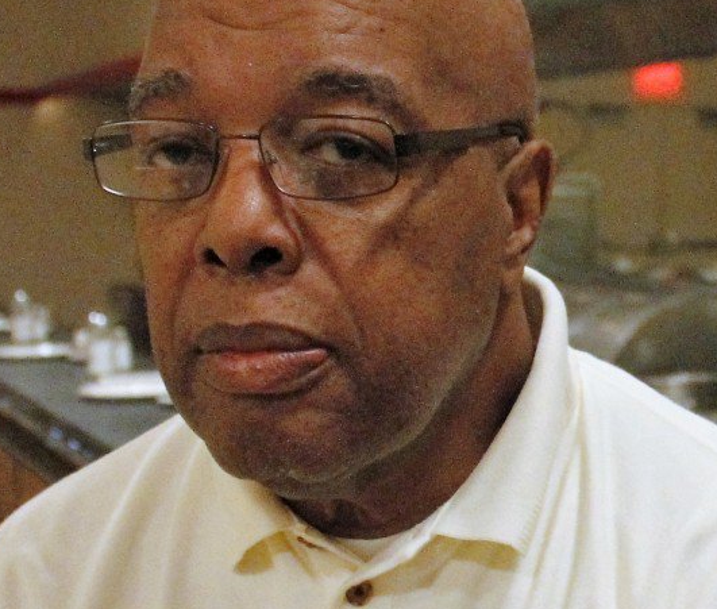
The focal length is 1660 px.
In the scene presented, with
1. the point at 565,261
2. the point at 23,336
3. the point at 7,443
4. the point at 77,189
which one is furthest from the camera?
the point at 77,189

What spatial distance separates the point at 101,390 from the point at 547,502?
3.38 metres

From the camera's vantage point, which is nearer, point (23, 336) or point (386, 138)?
point (386, 138)

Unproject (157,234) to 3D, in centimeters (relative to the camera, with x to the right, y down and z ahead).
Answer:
(-14, -5, 112)

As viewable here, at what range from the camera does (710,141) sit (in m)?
8.15

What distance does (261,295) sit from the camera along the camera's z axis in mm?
1052

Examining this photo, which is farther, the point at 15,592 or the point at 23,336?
the point at 23,336

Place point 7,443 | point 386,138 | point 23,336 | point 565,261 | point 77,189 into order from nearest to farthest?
1. point 386,138
2. point 7,443
3. point 23,336
4. point 565,261
5. point 77,189

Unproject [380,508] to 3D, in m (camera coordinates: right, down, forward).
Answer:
(0.01, 0.14, 1.15)

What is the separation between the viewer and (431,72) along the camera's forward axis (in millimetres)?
1065

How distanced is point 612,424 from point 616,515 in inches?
3.2

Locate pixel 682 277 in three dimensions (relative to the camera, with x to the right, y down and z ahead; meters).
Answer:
(1.44, -0.12, 7.36)

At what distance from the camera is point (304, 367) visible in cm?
105

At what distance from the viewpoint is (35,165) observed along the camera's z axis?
12.6m

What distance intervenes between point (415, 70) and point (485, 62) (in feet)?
0.20

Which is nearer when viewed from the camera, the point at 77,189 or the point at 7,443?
the point at 7,443

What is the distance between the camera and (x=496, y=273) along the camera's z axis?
44.4 inches

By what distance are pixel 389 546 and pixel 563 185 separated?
250 inches

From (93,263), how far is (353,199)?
38.5 feet

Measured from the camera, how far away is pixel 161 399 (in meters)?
4.19

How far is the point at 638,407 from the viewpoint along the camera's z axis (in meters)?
1.19

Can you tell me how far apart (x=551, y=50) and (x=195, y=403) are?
5.97 metres

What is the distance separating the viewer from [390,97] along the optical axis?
41.5 inches
